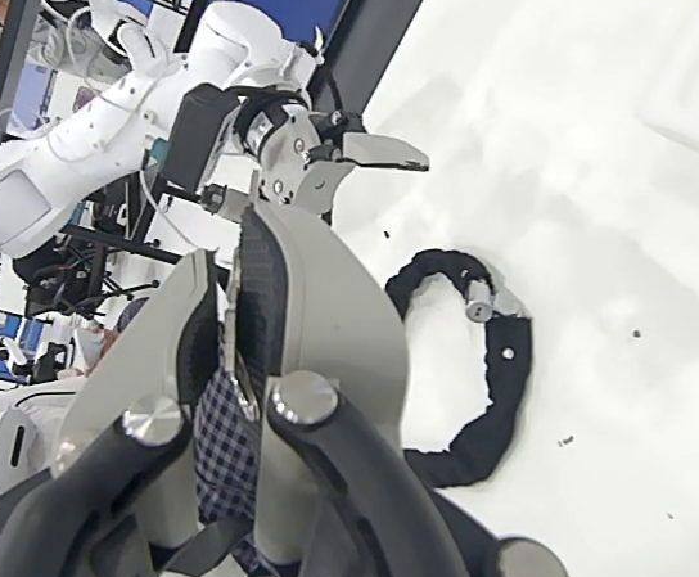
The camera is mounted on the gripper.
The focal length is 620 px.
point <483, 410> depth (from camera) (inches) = 20
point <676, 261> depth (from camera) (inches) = 16
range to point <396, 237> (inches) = 26
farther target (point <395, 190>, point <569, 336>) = point <395, 190>
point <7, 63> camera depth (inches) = 39
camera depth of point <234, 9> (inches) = 20
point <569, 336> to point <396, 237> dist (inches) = 10
